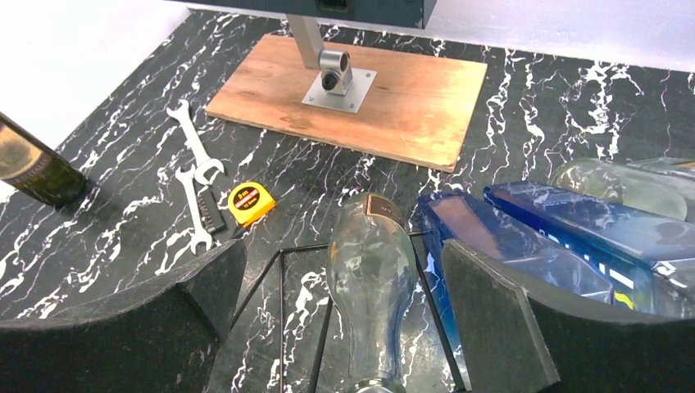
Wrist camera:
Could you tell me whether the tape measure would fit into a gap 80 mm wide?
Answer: Yes
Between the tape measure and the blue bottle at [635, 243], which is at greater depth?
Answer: The tape measure is farther.
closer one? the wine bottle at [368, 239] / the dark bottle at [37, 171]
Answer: The wine bottle is nearer.
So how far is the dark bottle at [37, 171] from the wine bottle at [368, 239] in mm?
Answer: approx 526 mm
